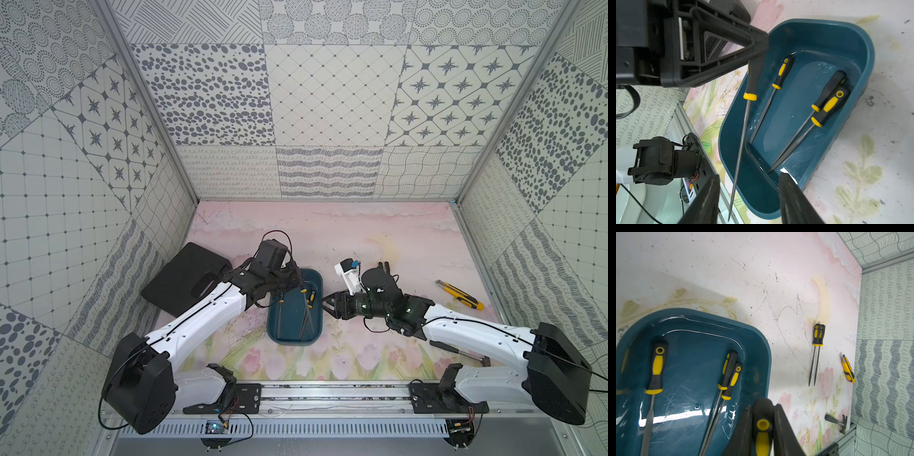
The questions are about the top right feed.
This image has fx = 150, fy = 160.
the box at <858, 43> depth along approach from the gripper tips:
11.5 cm
fingertips to the file at <750, 82> along approach axis:
6.7 cm
the file at <750, 82> lateral offset from jaws:
Right by 0.1 cm
the box at <858, 43> sideways distance from gripper:
Right by 12.6 cm
